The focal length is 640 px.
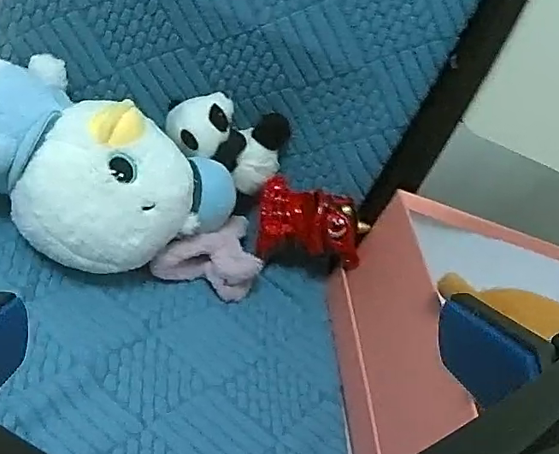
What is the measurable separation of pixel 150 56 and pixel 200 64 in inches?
1.60

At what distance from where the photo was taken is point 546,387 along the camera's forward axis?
0.084m

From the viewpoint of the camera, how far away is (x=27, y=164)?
1.444ft

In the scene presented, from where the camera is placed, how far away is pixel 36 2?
0.467 metres

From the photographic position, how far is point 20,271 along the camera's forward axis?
0.459 meters

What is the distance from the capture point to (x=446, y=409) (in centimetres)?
41.7

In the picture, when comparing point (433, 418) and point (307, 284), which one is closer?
point (433, 418)

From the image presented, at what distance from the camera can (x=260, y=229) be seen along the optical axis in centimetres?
54.8

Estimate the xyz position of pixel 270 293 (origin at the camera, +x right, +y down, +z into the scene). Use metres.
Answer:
(-0.008, 0.058, 0.558)

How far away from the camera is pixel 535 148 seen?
0.558 meters

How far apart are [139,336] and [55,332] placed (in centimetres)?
6.4

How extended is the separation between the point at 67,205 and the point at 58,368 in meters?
0.115

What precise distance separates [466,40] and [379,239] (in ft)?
0.610

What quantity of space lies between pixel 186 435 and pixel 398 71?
0.327 m

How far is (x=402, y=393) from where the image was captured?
0.462 metres

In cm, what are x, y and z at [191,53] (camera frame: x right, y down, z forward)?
(-7.0, -13.8, 49.7)

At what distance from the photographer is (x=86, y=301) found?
47.1 centimetres

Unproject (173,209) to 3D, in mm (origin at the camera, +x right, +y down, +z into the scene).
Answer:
(-78, -13, 470)

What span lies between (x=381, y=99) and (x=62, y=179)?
0.267 metres
